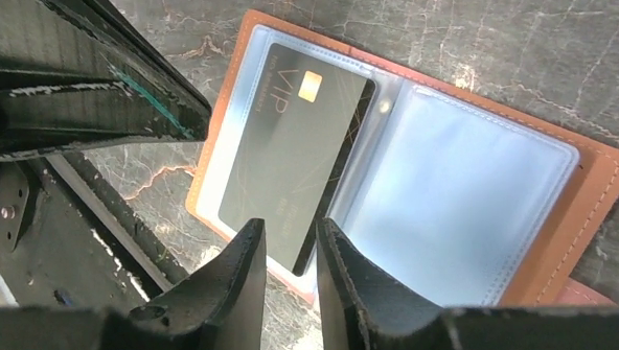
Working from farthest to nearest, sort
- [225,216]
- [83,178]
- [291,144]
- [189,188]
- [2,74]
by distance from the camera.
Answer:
[83,178] → [189,188] → [225,216] → [291,144] → [2,74]

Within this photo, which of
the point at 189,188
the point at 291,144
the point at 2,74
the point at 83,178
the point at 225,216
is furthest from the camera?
the point at 83,178

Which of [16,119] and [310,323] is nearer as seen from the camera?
[16,119]

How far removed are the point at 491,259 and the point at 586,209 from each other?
0.030m

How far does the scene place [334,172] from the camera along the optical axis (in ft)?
0.586

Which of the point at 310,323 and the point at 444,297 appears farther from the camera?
the point at 310,323

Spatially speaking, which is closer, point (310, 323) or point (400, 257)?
point (400, 257)

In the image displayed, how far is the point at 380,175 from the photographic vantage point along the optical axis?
167mm

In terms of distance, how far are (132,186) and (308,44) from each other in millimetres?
146

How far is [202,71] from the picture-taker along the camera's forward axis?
0.228m

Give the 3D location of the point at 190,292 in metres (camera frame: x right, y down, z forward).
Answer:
(-0.022, 0.022, 0.084)

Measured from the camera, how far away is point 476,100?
0.153 meters

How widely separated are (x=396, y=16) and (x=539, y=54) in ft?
0.171

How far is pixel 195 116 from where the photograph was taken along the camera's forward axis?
16.8cm

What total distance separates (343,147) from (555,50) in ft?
0.253

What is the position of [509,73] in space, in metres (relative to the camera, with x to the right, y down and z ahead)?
(0.065, -0.033, 0.149)

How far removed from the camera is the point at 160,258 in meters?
0.261

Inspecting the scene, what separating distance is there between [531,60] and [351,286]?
0.103 m

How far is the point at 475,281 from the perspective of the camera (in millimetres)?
146

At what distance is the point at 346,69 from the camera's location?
17.4 cm

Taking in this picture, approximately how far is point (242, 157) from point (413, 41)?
3.52 inches

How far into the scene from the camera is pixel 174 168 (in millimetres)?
244

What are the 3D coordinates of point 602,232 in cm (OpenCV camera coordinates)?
(8.8, 1.7, 13.7)
